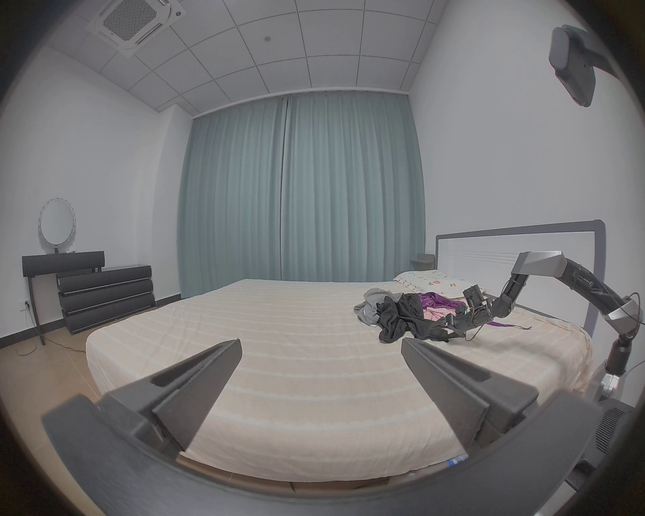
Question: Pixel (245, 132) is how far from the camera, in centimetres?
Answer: about 192.8 centimetres

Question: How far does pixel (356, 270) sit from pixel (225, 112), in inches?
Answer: about 116.9 inches

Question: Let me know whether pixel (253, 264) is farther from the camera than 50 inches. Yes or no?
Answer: yes

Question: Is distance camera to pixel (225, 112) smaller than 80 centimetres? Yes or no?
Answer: no

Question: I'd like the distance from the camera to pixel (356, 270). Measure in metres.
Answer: about 1.932 metres

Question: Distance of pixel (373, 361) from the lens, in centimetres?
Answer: about 45.1 centimetres

